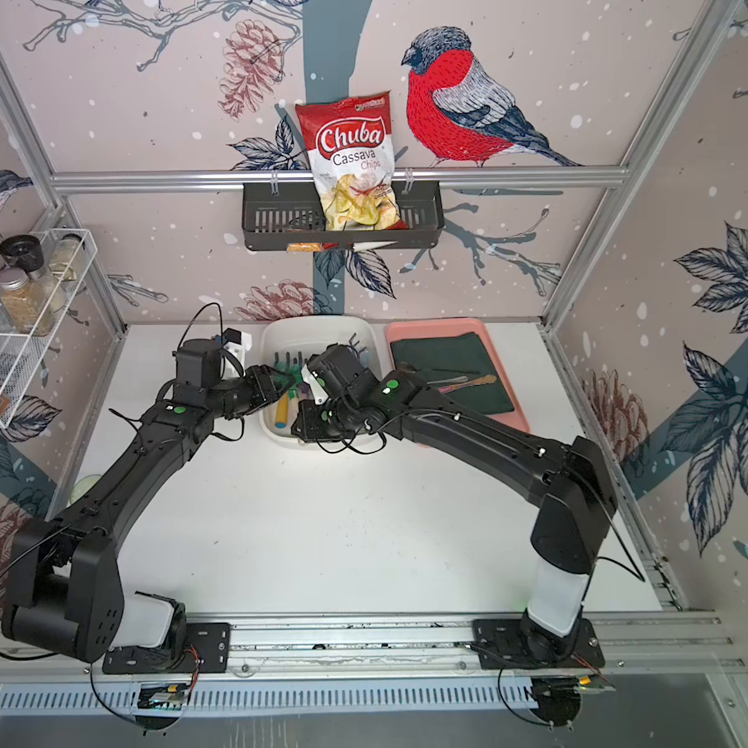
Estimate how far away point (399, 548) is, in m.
0.855
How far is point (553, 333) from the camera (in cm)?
127.2
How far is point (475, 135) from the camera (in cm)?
91.7
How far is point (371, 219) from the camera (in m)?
0.885
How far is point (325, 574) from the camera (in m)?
0.826
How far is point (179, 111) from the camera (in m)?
0.879
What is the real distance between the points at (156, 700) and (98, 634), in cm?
39.5
